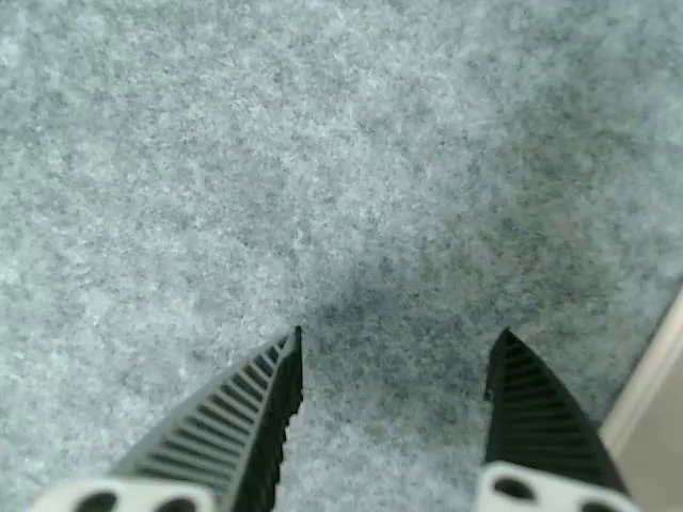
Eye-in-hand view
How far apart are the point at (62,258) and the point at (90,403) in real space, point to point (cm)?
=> Approximately 4.8 cm
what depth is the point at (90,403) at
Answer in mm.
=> Approximately 156 mm
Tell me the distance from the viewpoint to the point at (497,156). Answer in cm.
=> Approximately 13.2 cm
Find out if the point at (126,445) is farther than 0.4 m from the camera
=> No
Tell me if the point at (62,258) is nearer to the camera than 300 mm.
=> Yes
